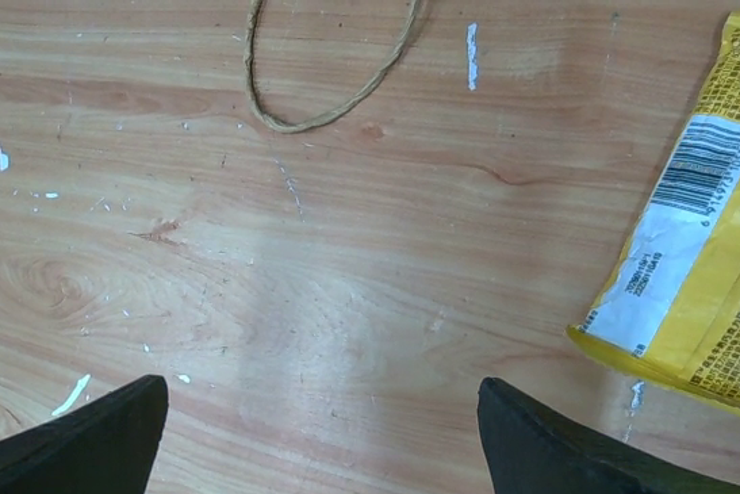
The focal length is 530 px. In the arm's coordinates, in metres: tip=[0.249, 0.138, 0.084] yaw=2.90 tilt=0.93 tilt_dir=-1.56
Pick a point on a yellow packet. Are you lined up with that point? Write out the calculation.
Yellow packet: pixel (705, 257)
Spot straight below the gripper: (384, 371)
Offset right in the image ≈ 0.109 m
Offset up in the image ≈ 0.039 m
Image right, in the arm's axes = (cos(yaw), sin(yaw)) = (cos(2.90), sin(2.90)) = (-0.971, 0.239)
Image up, in the arm's axes = (-sin(yaw), cos(yaw)) = (-0.239, -0.971)
Move = offset right * image right + offset up * image up = 0.109 * (-0.971, 0.239) + 0.039 * (-0.239, -0.971) = (-0.115, -0.012) m
Goal = tip + move = (0.249, 0.138) + (-0.115, -0.012) = (0.134, 0.126) m
Length of the move = sqrt((-0.115)^2 + (-0.012)^2) = 0.116 m
Lined up (within 0.02 m)? 0.116 >= 0.02, so no
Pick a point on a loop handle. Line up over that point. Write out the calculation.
Loop handle: pixel (333, 81)
Spot straight below the gripper: (384, 371)
Offset right in the image ≈ -0.021 m
Offset up in the image ≈ 0.124 m
Image right, in the arm's axes = (cos(yaw), sin(yaw)) = (cos(2.90), sin(2.90)) = (-0.971, 0.239)
Image up, in the arm's axes = (-sin(yaw), cos(yaw)) = (-0.239, -0.971)
Move = offset right * image right + offset up * image up = -0.021 * (-0.971, 0.239) + 0.124 * (-0.239, -0.971) = (-0.009, -0.125) m
Goal = tip + move = (0.249, 0.138) + (-0.009, -0.125) = (0.240, 0.013) m
Length of the move = sqrt((-0.009)^2 + (-0.125)^2) = 0.125 m
Lined up before moving (within 0.02 m)? 0.125 >= 0.02, so no
